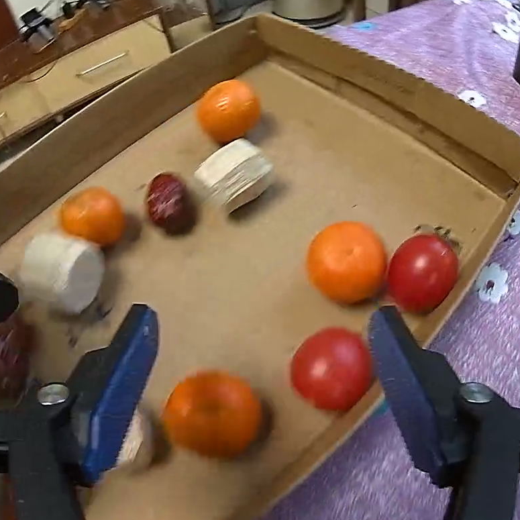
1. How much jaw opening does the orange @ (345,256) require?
roughly 1.3in
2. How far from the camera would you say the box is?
roughly 9.1in
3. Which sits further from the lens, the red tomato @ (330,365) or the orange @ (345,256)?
the orange
